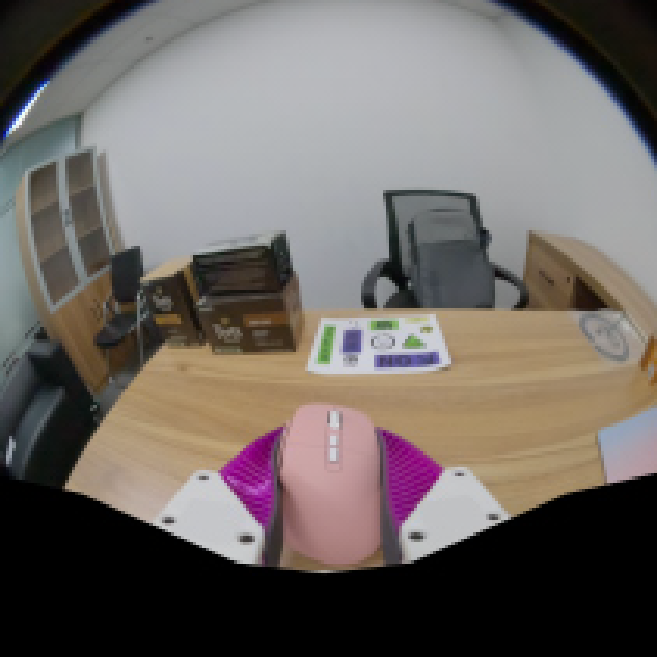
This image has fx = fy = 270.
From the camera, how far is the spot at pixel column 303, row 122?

Roughly 1.165 m

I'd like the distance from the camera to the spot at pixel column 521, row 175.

Roughly 1.022 m

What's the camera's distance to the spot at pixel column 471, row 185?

Roughly 1.158 m

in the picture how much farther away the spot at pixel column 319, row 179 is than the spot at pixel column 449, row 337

Roughly 0.934 m

